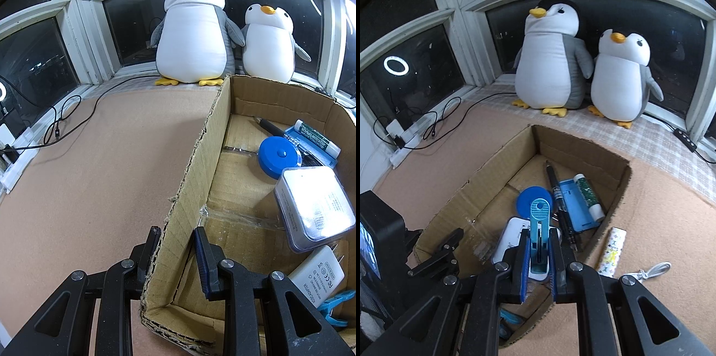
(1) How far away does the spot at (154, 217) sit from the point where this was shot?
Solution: Approximately 0.151 metres
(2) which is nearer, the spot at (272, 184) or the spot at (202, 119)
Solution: The spot at (272, 184)
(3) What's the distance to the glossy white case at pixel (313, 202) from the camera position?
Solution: Approximately 0.100 metres
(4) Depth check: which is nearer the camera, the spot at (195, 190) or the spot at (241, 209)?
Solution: The spot at (195, 190)
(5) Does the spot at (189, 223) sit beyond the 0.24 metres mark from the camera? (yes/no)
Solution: No
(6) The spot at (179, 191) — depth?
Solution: Approximately 0.087 metres
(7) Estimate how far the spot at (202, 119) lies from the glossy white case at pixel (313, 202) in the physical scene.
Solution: Approximately 0.185 metres
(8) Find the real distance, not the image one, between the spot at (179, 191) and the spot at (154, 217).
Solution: Approximately 0.074 metres
